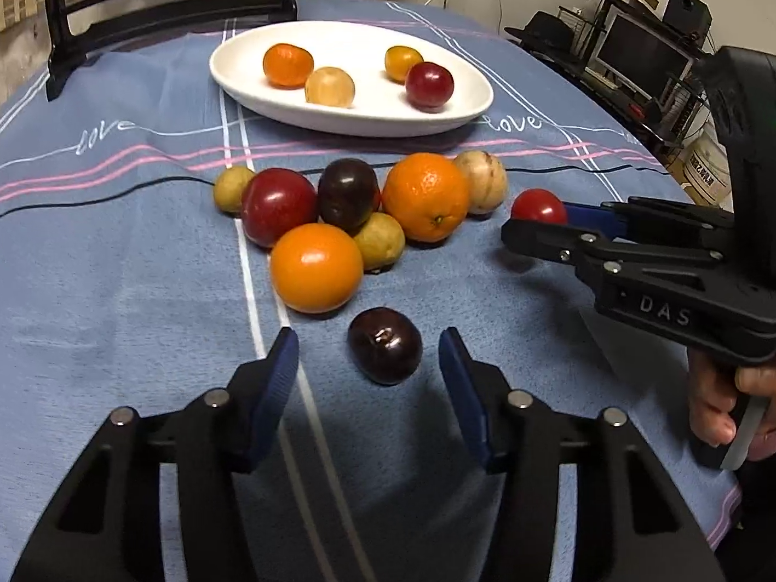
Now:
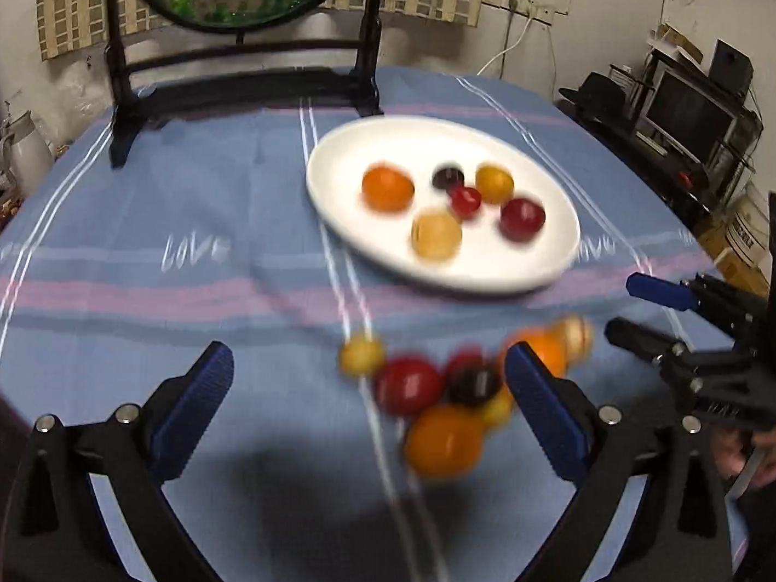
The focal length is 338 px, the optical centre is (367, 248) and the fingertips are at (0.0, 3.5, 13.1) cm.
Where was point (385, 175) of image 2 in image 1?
[282, 49]
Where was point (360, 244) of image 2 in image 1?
[252, 101]
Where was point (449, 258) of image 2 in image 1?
[342, 105]
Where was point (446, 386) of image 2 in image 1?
[319, 202]
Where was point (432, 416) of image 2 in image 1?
[298, 232]
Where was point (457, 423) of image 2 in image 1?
[328, 240]
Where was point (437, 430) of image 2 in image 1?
[302, 245]
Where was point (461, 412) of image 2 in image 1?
[336, 231]
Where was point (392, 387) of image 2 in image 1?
[253, 197]
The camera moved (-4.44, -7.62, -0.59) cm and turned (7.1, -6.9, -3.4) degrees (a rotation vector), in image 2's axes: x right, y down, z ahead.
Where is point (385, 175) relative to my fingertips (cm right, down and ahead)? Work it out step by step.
In image 1: (282, 49)
Lens distortion: too large to triangulate
Depth ≈ 26.4 cm
Right of the camera = (x - centre x) * depth / focal length = (385 - 367) * 26.4 / 338 = 1.4 cm
Down from the camera = (y - centre y) * depth / focal length = (175 - 248) * 26.4 / 338 = -5.7 cm
From the fingertips = (right, down, depth) - fingertips = (1.4, -5.7, 26.4) - (0.0, 3.5, 13.1) = (1.4, -9.2, 13.3) cm
Is that point where the fingertips would close? no
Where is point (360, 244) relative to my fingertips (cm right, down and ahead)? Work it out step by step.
In image 1: (252, 101)
Lens distortion: too large to triangulate
Depth ≈ 21.6 cm
Right of the camera = (x - centre x) * depth / focal length = (360 - 367) * 21.6 / 338 = -0.4 cm
Down from the camera = (y - centre y) * depth / focal length = (244 - 248) * 21.6 / 338 = -0.3 cm
From the fingertips = (right, down, depth) - fingertips = (-0.4, -0.3, 21.6) - (0.0, 3.5, 13.1) = (-0.4, -3.8, 8.5) cm
Is that point where the fingertips would close? no
